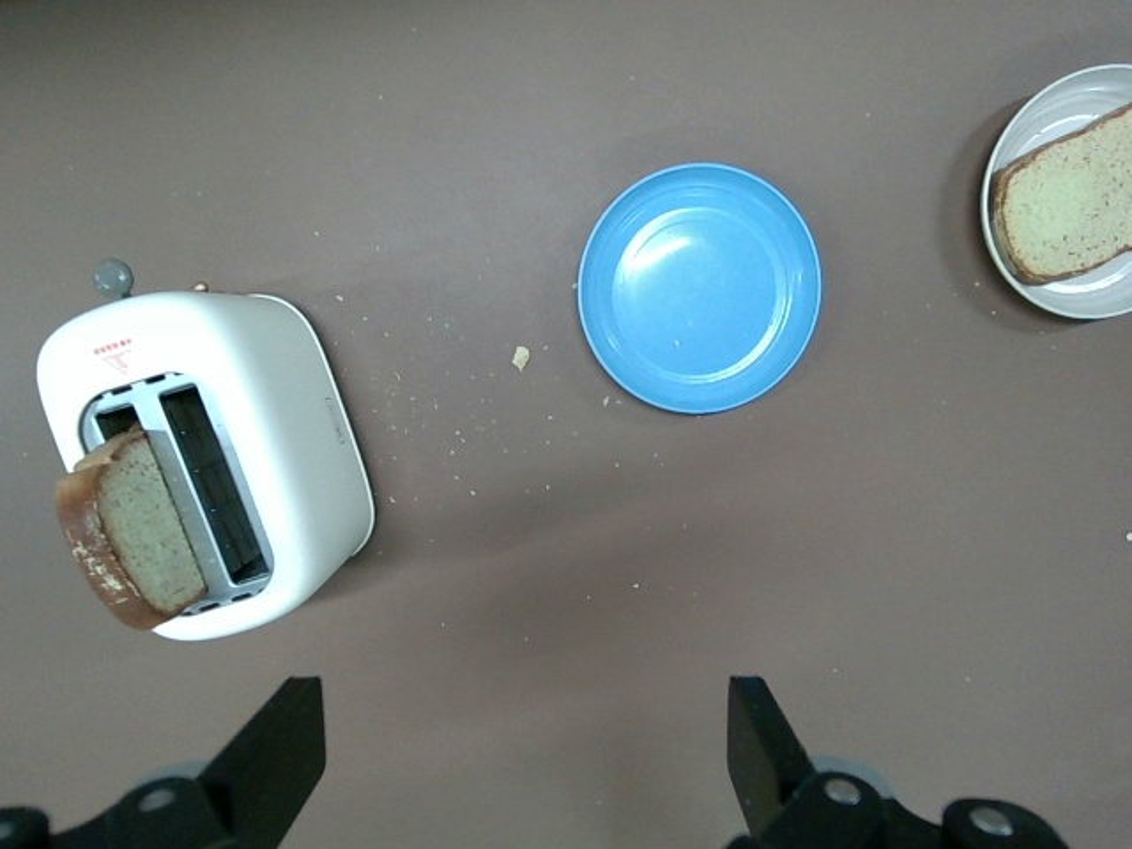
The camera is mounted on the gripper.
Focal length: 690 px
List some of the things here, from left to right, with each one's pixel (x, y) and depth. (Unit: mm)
bread slice: [117, 513], 372 mm
white toaster: [237, 402], 419 mm
blue plate: [699, 287], 567 mm
bread slice: [1062, 209], 552 mm
white plate: [1079, 98], 555 mm

